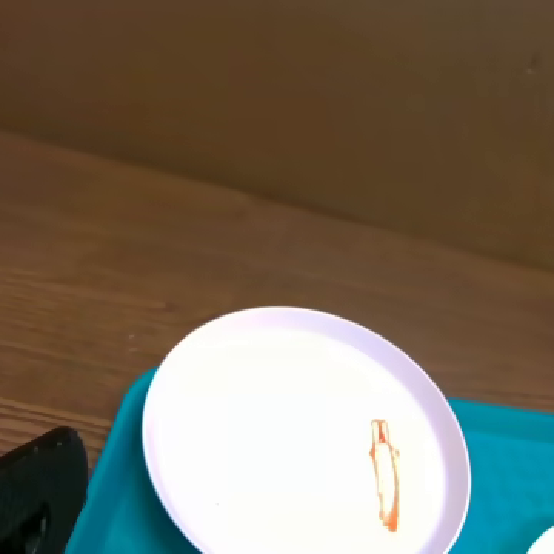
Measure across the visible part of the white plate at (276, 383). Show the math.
True size ≈ 18.4 cm
Edge pixels: (143, 430), (460, 430)
Apparent size = 460 - 143 = 317 px
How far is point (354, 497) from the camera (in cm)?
27.7
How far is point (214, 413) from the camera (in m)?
0.297
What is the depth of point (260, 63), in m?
0.526
